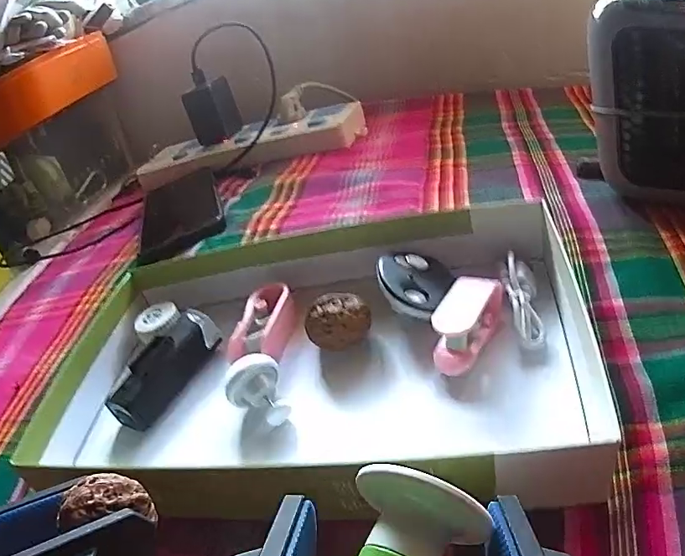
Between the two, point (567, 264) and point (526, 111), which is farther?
point (526, 111)

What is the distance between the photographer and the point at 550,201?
0.308m

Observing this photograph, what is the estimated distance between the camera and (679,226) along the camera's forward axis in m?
0.254

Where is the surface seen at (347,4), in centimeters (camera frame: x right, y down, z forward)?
(-0.2, -32.8, 55.3)

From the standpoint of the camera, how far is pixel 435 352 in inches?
8.11

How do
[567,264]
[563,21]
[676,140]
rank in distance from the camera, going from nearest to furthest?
[567,264]
[676,140]
[563,21]

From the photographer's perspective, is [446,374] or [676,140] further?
[676,140]

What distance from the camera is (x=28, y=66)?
481 mm

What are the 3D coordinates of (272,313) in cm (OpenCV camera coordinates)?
(-3.6, 1.8, 26.4)

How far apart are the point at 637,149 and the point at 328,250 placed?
188mm

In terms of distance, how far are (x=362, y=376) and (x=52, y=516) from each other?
0.453ft

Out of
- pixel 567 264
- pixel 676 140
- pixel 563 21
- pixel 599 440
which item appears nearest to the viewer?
pixel 599 440

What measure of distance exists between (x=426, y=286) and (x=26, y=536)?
7.54 inches

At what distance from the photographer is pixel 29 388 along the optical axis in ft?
0.996

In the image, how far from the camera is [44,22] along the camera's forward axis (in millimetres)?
475

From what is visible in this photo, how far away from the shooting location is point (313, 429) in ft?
0.667

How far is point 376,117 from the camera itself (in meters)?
0.540

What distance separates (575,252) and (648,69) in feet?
0.380

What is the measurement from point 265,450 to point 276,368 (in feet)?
0.116

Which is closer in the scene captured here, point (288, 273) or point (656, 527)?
point (656, 527)

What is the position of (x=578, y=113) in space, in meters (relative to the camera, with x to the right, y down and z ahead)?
(0.216, -0.167, 0.440)

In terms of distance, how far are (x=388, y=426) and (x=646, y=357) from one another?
0.366 feet

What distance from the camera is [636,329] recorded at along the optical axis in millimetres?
200
